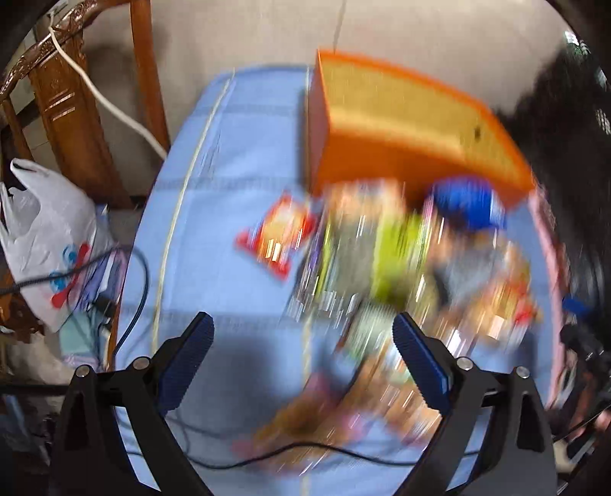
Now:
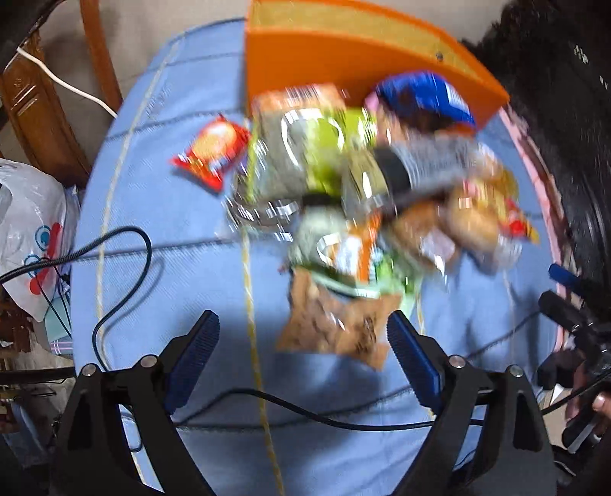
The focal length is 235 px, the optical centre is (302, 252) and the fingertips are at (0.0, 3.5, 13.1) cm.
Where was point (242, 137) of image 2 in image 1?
[307, 224]
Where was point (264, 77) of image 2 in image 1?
[335, 167]
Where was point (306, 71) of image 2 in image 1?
[375, 167]
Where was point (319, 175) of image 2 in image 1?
[380, 282]
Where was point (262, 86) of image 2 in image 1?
[333, 174]
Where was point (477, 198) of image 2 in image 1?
[495, 300]
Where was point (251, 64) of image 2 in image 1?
[326, 155]
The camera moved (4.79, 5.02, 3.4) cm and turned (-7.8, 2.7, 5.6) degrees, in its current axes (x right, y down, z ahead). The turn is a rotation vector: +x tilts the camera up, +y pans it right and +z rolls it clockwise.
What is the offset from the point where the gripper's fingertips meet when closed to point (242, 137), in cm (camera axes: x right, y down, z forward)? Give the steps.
Match in image 1: (307, 224)
Lens distortion: too large to triangulate
Depth ≈ 20.2 cm
Right of the camera ≈ -5.8 cm
Down from the camera ≈ -11.1 cm
From the fingertips = (right, down, depth) - fingertips = (-5.8, -11.1, 20.2) - (0.0, 3.5, 13.1) = (-5.8, -14.6, 7.1) cm
If I closed now, would that point be between the fingertips? no
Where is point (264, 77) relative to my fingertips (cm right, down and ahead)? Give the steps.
Match in image 1: (335, 167)
Lens distortion: too large to triangulate
Depth ≈ 17.7 cm
Right of the camera ≈ -3.7 cm
Down from the camera ≈ -16.8 cm
From the fingertips = (right, down, depth) - fingertips = (-3.7, -16.8, 17.7) - (0.0, 3.5, 13.1) = (-3.7, -20.3, 4.6) cm
If I closed now, would that point be between the fingertips? no
